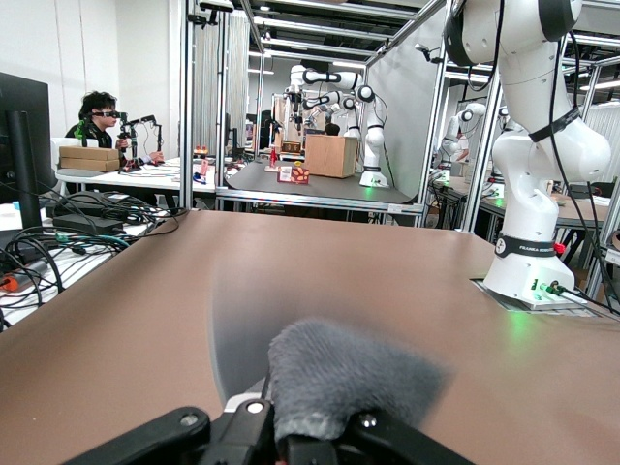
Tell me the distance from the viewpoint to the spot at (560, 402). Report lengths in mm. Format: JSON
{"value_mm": 526}

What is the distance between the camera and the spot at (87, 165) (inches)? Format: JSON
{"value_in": 88.8}

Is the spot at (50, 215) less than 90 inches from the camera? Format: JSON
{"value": true}

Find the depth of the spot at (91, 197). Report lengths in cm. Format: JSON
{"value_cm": 124.7}

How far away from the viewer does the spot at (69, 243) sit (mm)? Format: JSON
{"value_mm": 964}

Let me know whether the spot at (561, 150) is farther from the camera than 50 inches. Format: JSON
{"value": false}

